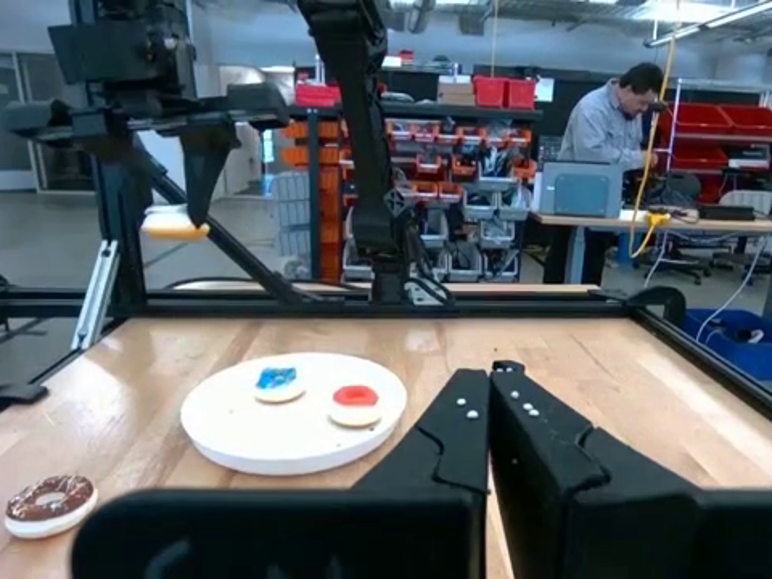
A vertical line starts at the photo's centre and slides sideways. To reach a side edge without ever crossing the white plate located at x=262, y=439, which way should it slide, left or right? right
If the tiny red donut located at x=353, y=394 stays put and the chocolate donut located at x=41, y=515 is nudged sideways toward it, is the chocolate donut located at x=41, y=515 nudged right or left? right
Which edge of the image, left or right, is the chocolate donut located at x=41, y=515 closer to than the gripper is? left
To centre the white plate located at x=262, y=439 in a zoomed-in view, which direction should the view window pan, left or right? left
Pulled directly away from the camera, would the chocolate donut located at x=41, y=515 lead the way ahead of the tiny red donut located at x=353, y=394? no
